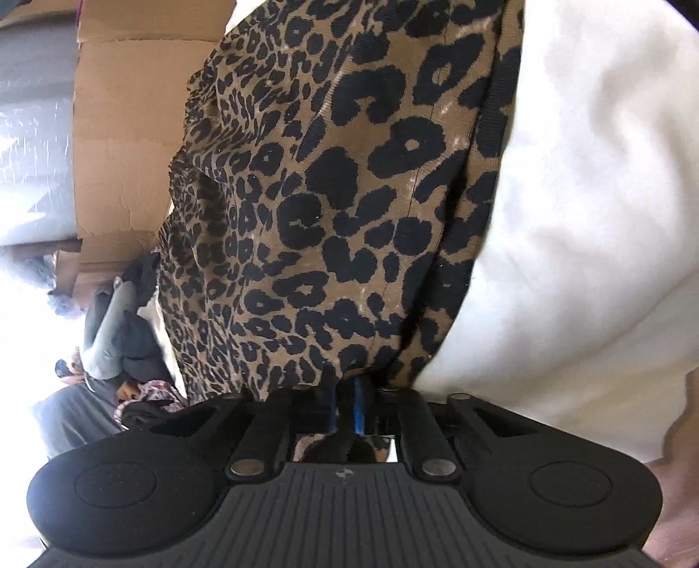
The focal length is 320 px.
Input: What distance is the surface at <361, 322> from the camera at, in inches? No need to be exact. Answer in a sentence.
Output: The distance between the lens and the surface at <361, 322> is 6 inches.
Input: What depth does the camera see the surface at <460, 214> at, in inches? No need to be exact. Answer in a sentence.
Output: The estimated depth of the surface at <460, 214> from the camera is 4 inches.
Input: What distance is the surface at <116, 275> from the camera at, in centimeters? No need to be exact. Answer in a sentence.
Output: From the viewpoint of this photo, the surface at <116, 275> is 79 centimeters away.
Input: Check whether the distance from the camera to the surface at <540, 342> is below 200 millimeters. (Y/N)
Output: Y.
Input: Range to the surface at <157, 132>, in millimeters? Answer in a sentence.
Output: The camera sees the surface at <157, 132> at a depth of 462 millimeters.
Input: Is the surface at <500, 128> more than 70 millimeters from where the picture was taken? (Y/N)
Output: Y.
